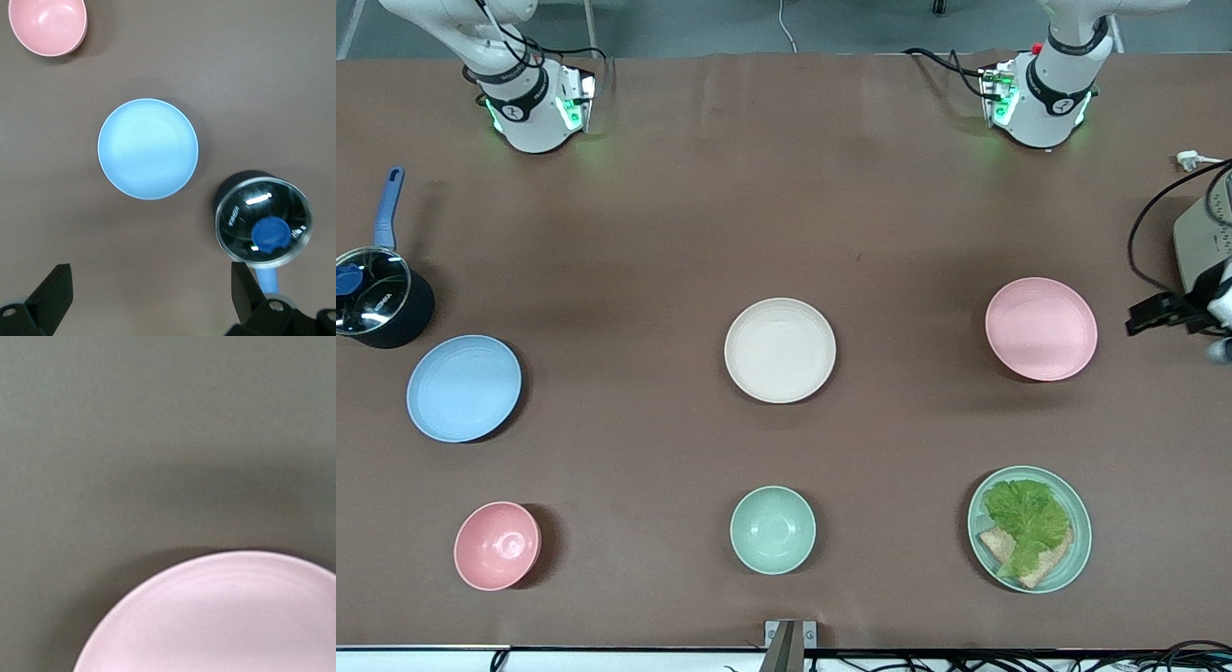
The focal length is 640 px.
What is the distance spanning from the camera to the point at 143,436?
0.361m

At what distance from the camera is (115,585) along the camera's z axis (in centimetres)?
37.1

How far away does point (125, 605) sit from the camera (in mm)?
353

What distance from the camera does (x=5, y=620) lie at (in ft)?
1.205

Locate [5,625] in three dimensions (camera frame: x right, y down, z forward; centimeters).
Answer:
(-9.5, 7.1, 36.7)

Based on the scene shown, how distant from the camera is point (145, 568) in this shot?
372 mm

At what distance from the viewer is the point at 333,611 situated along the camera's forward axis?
37.2cm

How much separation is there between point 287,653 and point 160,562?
95 mm

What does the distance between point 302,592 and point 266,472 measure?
0.240 ft

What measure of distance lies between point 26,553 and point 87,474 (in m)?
0.057

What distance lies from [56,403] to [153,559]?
10.4 cm

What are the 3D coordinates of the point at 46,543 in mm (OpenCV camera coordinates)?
(-69, 23, 364)

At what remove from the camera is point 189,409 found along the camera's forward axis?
0.362 m

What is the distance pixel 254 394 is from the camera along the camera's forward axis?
36.5 cm

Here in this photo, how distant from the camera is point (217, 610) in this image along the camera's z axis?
1.220 feet

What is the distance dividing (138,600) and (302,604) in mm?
97

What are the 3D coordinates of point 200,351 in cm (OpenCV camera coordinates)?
(1.8, -8.4, 35.9)

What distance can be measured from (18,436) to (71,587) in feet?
0.298
